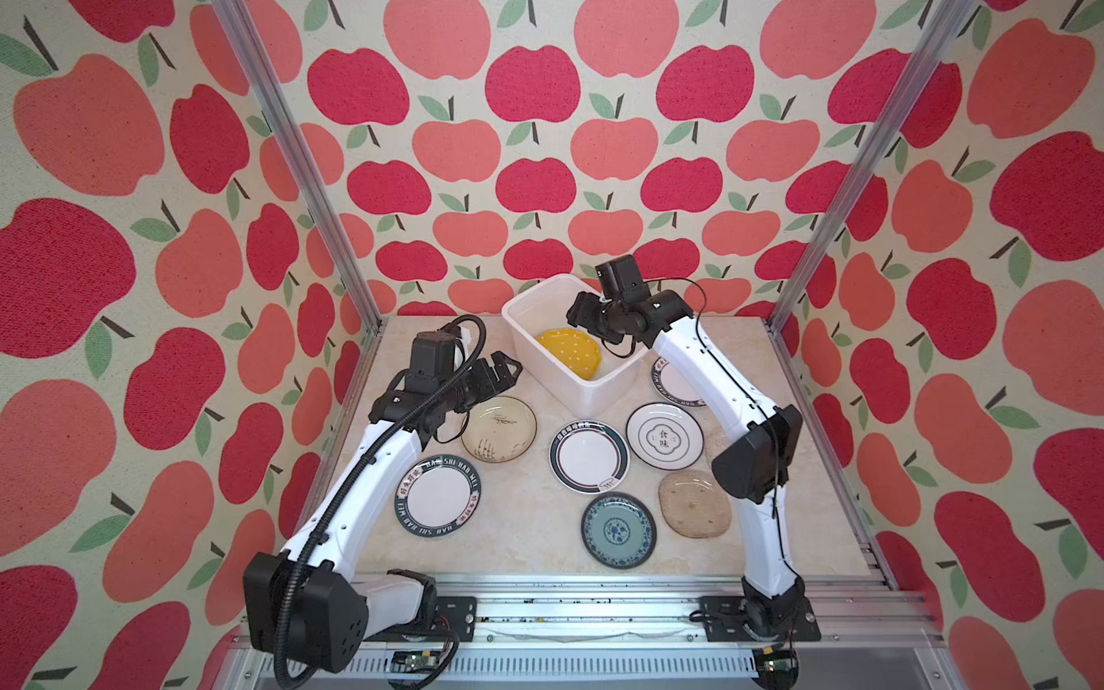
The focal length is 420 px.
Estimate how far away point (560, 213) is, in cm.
102.2
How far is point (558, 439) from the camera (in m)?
0.97
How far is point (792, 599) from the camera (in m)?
0.65
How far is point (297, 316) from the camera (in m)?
0.91
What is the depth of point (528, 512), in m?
0.89
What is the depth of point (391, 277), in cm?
116.2
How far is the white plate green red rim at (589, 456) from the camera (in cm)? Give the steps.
Edges: (549, 456), (629, 456)
Actual size ≈ 18.0 cm
Apparent size = 629 − 549 = 80 px
Distance = focal length × actual size / apparent size = 420 × 18.0 / 80 = 94.5 cm
